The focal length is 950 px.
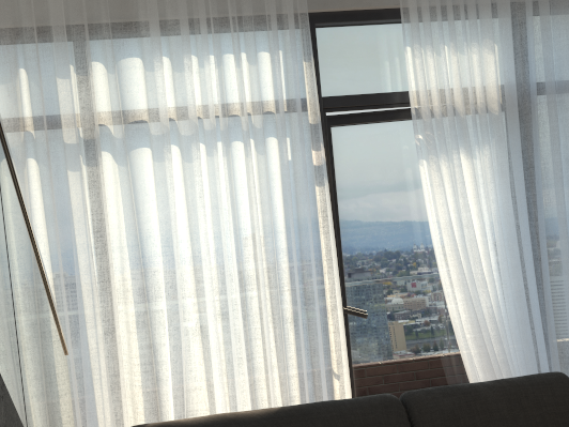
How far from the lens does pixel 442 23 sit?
16.1 feet

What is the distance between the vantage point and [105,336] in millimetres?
4673

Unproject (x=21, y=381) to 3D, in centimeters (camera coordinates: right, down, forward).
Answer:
(-60, 39, 220)

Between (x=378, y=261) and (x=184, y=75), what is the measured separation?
1505 mm

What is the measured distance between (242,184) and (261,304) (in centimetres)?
63

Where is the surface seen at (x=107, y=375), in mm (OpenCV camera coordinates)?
(-864, 790, 4636)

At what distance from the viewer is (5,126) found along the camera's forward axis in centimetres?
459

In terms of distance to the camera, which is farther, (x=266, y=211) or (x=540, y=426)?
(x=266, y=211)

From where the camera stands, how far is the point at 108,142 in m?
4.79

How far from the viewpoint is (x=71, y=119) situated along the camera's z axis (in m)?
4.64

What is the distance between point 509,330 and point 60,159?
7.94 ft

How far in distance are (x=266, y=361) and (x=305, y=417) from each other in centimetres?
151

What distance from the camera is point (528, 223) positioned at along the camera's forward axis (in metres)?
4.94

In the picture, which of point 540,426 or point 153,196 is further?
point 153,196

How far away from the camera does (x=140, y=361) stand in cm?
465

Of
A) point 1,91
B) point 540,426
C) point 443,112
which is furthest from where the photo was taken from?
point 443,112

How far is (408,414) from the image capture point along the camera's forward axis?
330 centimetres

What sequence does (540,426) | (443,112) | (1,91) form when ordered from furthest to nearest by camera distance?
(443,112) → (1,91) → (540,426)

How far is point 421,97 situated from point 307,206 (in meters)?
0.81

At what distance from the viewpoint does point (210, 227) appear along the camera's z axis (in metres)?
4.86

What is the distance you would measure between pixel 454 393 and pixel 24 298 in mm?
1641

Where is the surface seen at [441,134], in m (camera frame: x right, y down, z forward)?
(0.80, -0.40, 4.87)
